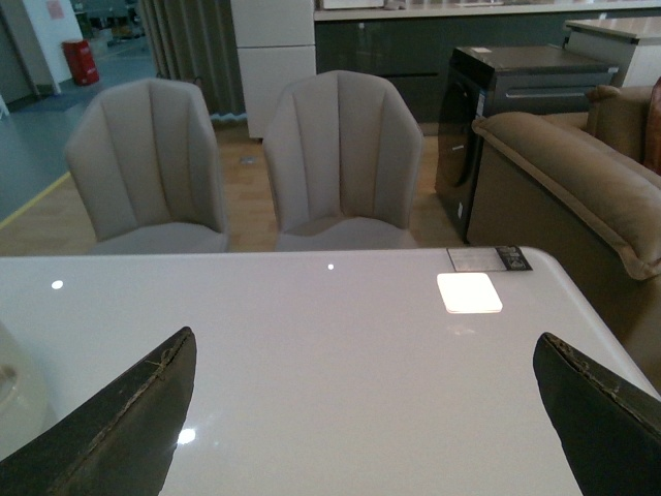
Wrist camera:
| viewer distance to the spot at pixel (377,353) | 56.5 centimeters |
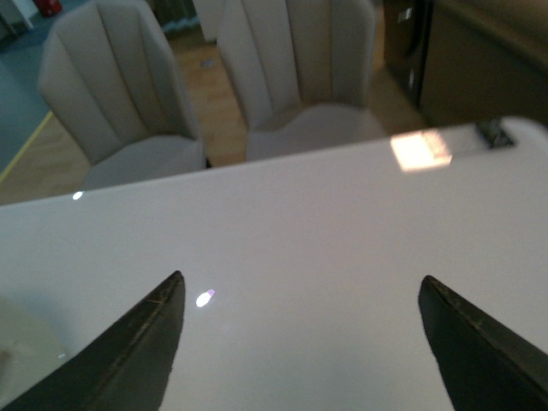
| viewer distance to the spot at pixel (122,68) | 107.8 centimeters |
